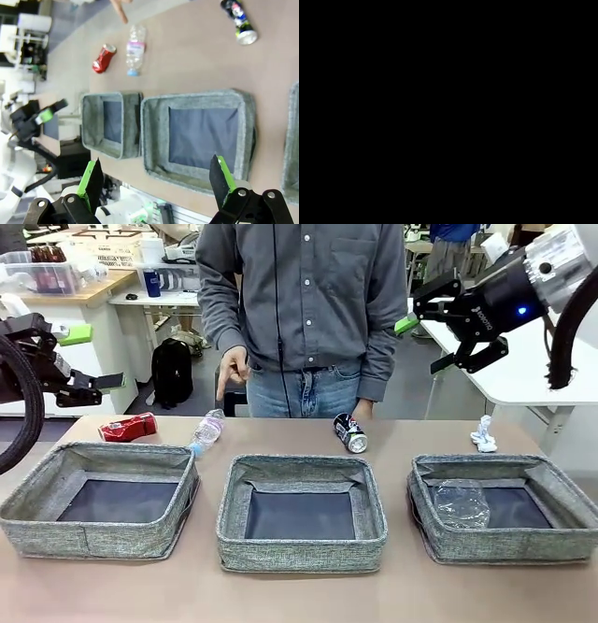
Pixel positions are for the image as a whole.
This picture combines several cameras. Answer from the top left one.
(1) The point at <62, 13> or the red can located at <103, 58>: which one is farther away from the camera?
A) the point at <62, 13> B) the red can located at <103, 58>
Solution: A
(2) The point at <106, 54> or the point at <85, 195>: which one is farther away from the camera?
A) the point at <106, 54> B) the point at <85, 195>
Solution: A
(3) The point at <111, 139> or the point at <58, 69>: which one is farther away from the camera?
A) the point at <111, 139> B) the point at <58, 69>
Solution: B
(4) What's the camera's distance to the point at <78, 106>?
A) 37 centimeters B) 154 centimeters C) 75 centimeters D) 314 centimeters
Solution: D
(5) The red can located at <103, 58> from the point at <58, 69>, distance?
A) 1365 centimeters B) 707 centimeters C) 366 centimeters D) 2636 centimeters
Solution: C
(6) What distance is the point at <89, 21> from the camera at?
A) 295 centimeters B) 546 centimeters C) 1011 centimeters D) 1871 centimeters
Solution: A
(7) Distance from the point at <78, 106> to the point at <89, 21>?
A) 84 centimeters B) 144 centimeters
Solution: B
